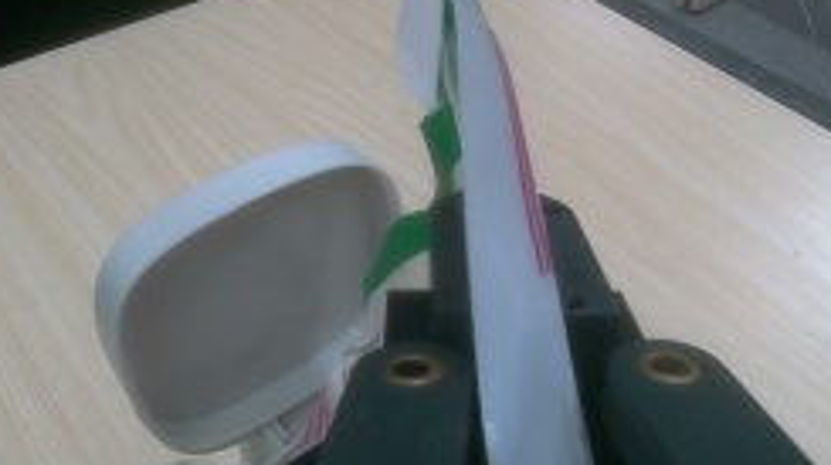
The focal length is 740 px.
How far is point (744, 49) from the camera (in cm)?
172.1
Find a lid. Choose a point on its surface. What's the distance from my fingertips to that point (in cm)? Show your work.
Where the fingertips would meet: at (484, 239), depth ≈ 11.2 cm
Lid: at (228, 276), depth ≈ 15.7 cm
Forward = object depth - fingertip depth = 15.7 - 11.2 = 4.5 cm
Right of the fingertips ≈ -5.1 cm
Down from the fingertips ≈ 1.0 cm
Straight-line distance = sqrt(forward^2 + right^2 + down^2) = sqrt(4.5^2 + (-5.1)^2 + 1.0^2) = 6.9 cm
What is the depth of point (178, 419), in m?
0.171
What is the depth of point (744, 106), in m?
0.487
